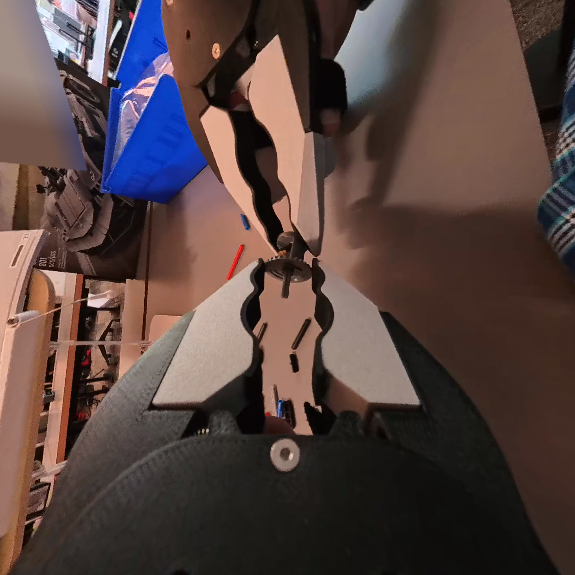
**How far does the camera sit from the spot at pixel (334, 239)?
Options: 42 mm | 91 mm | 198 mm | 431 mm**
198 mm

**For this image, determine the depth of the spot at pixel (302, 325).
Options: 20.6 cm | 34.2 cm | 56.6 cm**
20.6 cm

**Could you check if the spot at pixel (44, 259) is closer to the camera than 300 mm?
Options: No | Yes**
No

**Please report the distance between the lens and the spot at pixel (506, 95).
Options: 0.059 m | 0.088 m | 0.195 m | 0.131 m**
0.131 m

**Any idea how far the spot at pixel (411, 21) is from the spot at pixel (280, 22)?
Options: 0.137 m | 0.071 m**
0.137 m

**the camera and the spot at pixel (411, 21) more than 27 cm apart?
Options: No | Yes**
No

